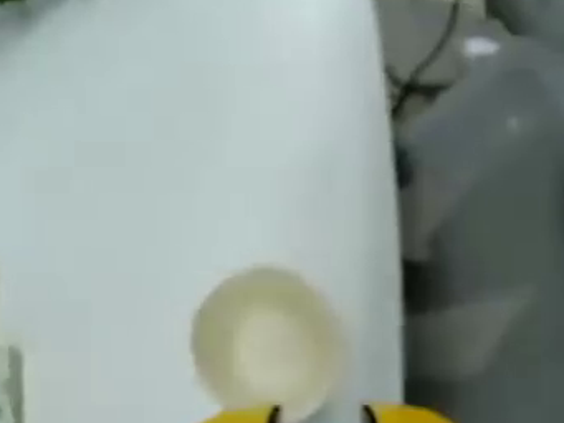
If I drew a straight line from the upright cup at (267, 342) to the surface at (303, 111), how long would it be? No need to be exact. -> 0.23 metres.
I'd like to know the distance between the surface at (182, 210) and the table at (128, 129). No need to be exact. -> 0.11 metres.
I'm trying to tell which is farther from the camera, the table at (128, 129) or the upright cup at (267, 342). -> The table.
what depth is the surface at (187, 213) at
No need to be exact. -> 0.28 metres.
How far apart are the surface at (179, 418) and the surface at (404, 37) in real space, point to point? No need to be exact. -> 0.99 metres.
